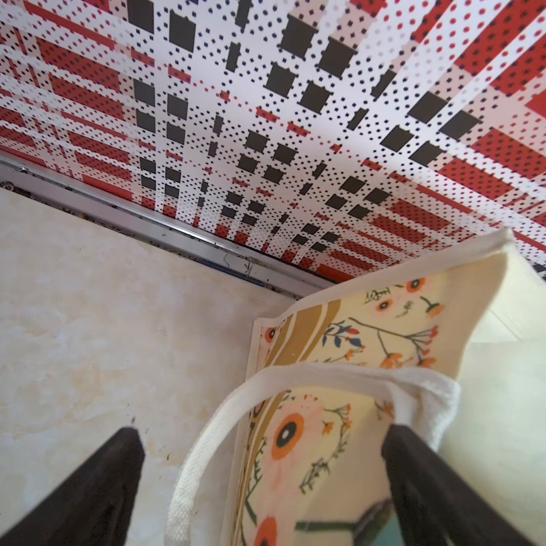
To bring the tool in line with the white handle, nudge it right.
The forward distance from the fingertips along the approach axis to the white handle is 22 mm.
